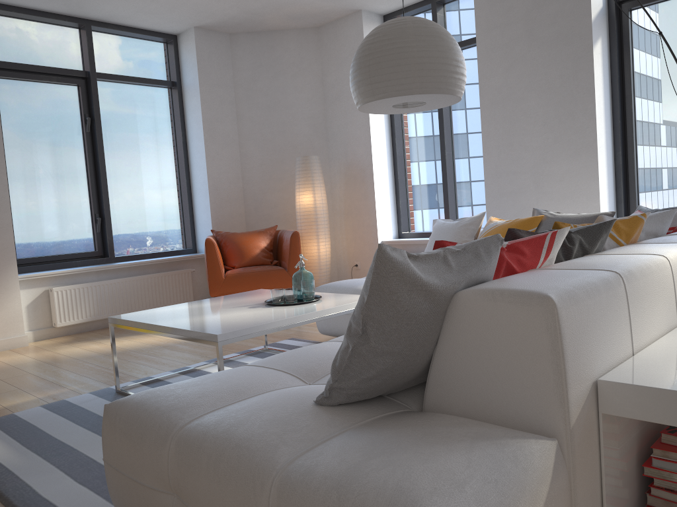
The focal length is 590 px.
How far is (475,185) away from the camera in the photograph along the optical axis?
5852mm

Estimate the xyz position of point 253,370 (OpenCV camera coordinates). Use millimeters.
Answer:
(-284, 392, 1957)

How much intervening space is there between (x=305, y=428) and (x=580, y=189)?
3.95 metres

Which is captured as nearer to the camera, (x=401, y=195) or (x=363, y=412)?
(x=363, y=412)

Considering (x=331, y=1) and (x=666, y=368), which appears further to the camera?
(x=331, y=1)

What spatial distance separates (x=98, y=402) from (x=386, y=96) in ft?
7.22

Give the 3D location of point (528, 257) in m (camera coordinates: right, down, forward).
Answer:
(0.59, 0.01, 1.81)

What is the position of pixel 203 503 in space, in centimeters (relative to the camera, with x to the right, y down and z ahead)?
(-32, 59, 139)

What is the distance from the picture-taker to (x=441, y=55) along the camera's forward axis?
277 cm

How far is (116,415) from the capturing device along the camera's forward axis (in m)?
1.73

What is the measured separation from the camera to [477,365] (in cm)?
142

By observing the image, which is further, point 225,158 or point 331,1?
point 225,158

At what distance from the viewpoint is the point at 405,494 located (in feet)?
3.40

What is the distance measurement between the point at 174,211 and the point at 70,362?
2.61m

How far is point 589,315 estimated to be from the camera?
1.38 m

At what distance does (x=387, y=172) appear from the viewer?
6.31m

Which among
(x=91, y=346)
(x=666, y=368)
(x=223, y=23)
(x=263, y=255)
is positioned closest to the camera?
(x=666, y=368)

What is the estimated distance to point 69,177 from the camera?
571 centimetres

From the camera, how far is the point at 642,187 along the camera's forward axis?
15.7 ft

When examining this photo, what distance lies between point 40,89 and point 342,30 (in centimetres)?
305

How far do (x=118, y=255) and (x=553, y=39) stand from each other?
456cm

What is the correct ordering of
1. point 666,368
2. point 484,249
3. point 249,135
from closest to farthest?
point 666,368 → point 484,249 → point 249,135

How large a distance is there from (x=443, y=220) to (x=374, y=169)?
1821mm
